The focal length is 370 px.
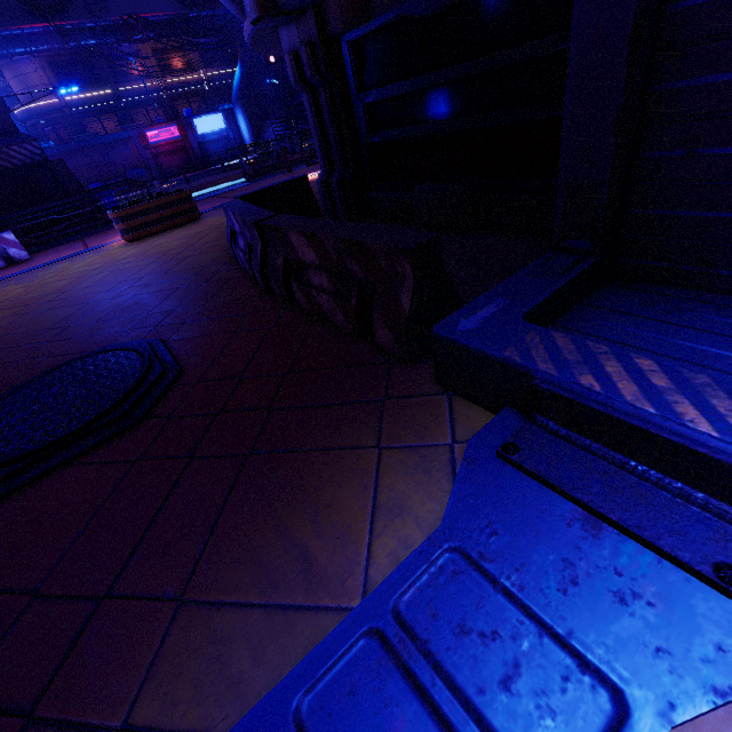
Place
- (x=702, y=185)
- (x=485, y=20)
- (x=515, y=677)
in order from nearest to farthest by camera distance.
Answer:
(x=515, y=677) < (x=702, y=185) < (x=485, y=20)

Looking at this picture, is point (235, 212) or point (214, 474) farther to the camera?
point (235, 212)

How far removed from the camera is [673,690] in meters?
1.11

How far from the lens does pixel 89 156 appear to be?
35.7 m

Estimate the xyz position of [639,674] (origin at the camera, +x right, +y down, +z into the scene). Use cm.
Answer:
(87, 97, 116)

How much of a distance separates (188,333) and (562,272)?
3.87 metres

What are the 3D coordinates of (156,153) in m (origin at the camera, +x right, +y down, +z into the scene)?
(-22.45, -22.70, 39.16)

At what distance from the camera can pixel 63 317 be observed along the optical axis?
229 inches

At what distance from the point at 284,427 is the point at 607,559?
194 centimetres

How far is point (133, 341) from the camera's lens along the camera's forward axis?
4316 millimetres

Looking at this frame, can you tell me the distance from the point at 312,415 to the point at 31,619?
176cm

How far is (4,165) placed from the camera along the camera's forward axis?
54.4 feet

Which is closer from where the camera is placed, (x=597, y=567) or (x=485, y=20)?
(x=597, y=567)

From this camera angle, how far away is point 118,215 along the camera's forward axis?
973 centimetres

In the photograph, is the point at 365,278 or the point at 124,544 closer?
the point at 124,544

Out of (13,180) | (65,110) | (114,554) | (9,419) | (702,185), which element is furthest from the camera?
(65,110)

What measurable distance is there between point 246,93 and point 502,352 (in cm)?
5033

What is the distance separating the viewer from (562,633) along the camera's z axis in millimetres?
1284

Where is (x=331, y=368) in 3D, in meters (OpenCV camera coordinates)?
(-0.29, 0.02, 3.06)

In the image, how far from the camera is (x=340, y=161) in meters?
6.45

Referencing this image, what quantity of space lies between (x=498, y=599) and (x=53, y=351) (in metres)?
5.70

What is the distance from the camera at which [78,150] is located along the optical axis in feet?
115

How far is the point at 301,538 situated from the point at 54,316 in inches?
256
